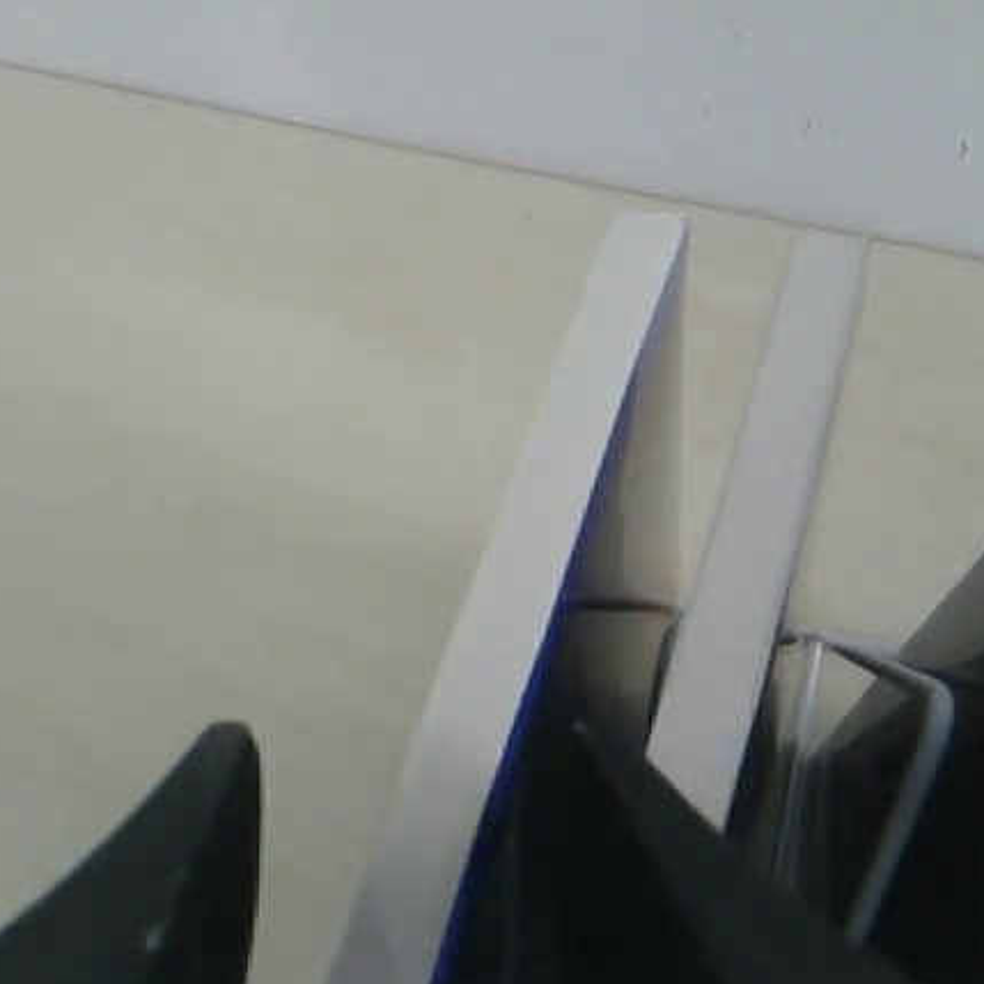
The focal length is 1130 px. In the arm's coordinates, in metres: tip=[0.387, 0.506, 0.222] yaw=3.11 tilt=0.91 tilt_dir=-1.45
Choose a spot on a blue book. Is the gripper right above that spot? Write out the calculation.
Blue book: at (485, 643)
Spot straight below the gripper: (431, 838)
Error right in the picture ≈ 0.006 m
Error up in the picture ≈ 0.024 m
Picture right, in the arm's axes = (cos(yaw), sin(yaw)) = (cos(3.11), sin(3.11)) = (-1.000, 0.032)
Picture up, in the arm's axes = (-sin(yaw), cos(yaw)) = (-0.032, -1.000)
Move = error right × picture right + error up × picture up = 0.006 × (-1.000, 0.032) + 0.024 × (-0.032, -1.000) = (-0.007, -0.024) m
Goal = tip + move = (0.387, 0.506) + (-0.007, -0.024) = (0.380, 0.482) m
Length of the move = √((-0.007)² + (-0.024)²) = 0.025 m
Lined up (within 0.02 m)? 0.025 ≥ 0.02, so no
